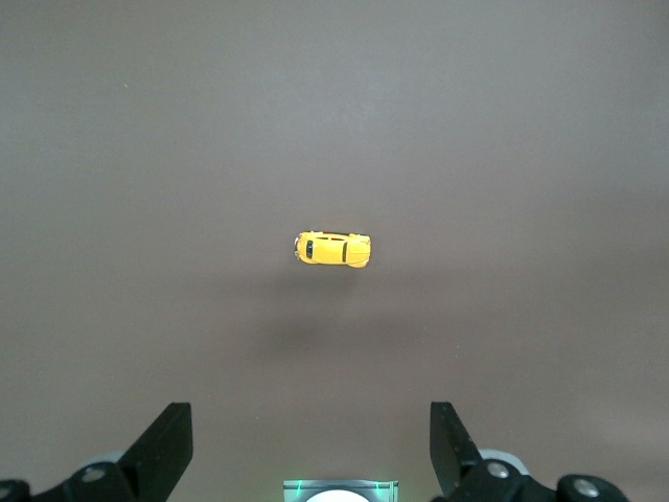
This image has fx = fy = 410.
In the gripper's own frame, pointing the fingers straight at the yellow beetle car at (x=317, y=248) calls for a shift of 1.9 cm left and 3.7 cm up.
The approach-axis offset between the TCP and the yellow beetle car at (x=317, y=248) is 41.0 cm.
